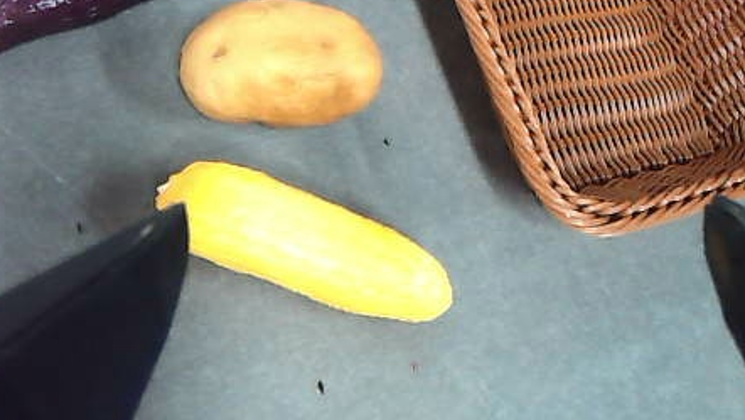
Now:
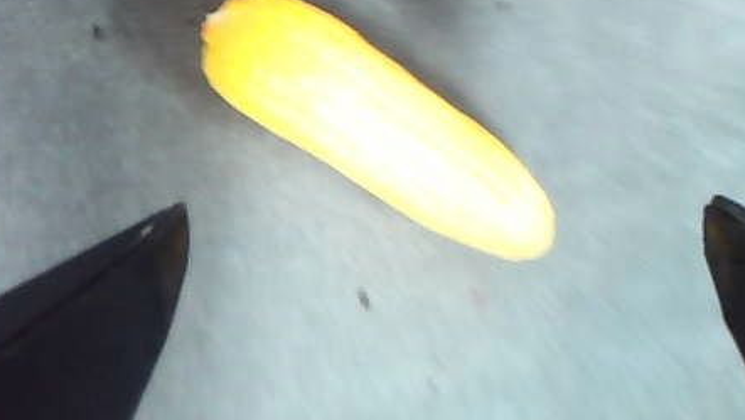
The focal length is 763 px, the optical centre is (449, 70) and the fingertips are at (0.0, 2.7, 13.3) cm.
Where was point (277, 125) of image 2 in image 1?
[219, 253]
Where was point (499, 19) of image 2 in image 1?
[385, 152]
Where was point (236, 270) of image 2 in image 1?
[213, 383]
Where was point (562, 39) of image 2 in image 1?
[438, 156]
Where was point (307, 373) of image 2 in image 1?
out of view
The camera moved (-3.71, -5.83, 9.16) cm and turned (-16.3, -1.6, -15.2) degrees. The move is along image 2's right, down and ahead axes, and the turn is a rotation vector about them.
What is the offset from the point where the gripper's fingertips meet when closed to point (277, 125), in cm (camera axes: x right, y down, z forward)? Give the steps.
In image 1: (219, 253)
Lens distortion: small
Without the rotation = (219, 253) rotated by (16.3, 1.6, 15.2) degrees = (235, -28)
Shift in y = -28 - 125 = -153 px
Pixels from centre = -28 - 70 = -98 px
Depth = (focal length × move down - pixels from centre × move ahead) / shift = (763 × (-5.83) - (-98) × 9.16) / (-153) = (-4448.29 - (-897.68)) / (-153) = -3550.61 / (-153) = 23.2 cm
Right of the camera = (x - centre x) × depth / focal length = (277 - 449) × 23.2 / 763 = -5.2 cm
Down from the camera = (y - centre y) × depth / focal length = (125 - 70) × 23.2 / 763 = 1.7 cm
From the fingertips = (right, down, depth) - fingertips = (-5.2, 1.7, 23.2) - (0.0, 2.7, 13.3) = (-5.2, -1.0, 9.9) cm
Between the fingers? no
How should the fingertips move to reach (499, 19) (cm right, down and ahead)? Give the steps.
In image 1: (385, 152)
Lens distortion: small
Without the rotation = (385, 152) rotated by (16.3, 1.6, 15.2) degrees = (415, -81)
Shift in y = -81 - 19 = -100 px
Pixels from centre = -81 - 70 = -151 px
Depth = (focal length × move down - pixels from centre × move ahead) / shift = (763 × (-5.83) - (-151) × 9.16) / (-100) = (-4448.29 - (-1383.16)) / (-100) = -3065.13 / (-100) = 30.7 cm
Right of the camera = (x - centre x) × depth / focal length = (499 - 449) × 30.7 / 763 = 2.0 cm
Down from the camera = (y - centre y) × depth / focal length = (19 - 70) × 30.7 / 763 = -2.1 cm
From the fingertips = (right, down, depth) - fingertips = (2.0, -2.1, 30.7) - (0.0, 2.7, 13.3) = (2.0, -4.8, 17.4) cm
Between the fingers? no
